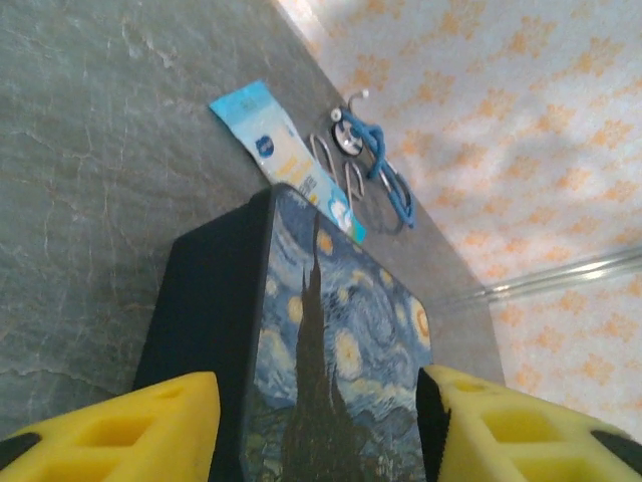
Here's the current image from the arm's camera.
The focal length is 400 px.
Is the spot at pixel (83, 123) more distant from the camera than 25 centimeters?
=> No.
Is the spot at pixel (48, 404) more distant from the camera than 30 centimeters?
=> No.
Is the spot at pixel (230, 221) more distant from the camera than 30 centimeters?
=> No.
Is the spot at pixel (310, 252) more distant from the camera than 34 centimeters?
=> No.
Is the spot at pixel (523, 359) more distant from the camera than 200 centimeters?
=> No.
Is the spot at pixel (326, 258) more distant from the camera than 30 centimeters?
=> No.
